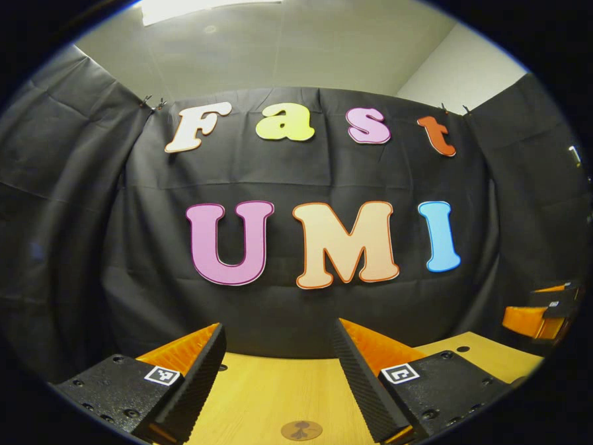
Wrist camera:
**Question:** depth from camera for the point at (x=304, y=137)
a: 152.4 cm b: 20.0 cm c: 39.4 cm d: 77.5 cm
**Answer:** d: 77.5 cm

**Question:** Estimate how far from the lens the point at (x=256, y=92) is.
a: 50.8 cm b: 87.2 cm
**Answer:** b: 87.2 cm

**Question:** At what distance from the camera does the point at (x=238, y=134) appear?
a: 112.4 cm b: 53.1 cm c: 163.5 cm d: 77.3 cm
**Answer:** d: 77.3 cm

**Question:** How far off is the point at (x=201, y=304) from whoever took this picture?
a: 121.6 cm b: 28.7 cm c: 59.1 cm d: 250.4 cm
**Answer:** c: 59.1 cm

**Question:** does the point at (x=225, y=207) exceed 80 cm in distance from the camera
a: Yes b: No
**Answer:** b: No

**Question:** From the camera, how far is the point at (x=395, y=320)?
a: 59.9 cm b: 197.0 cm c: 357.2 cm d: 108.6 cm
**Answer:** a: 59.9 cm

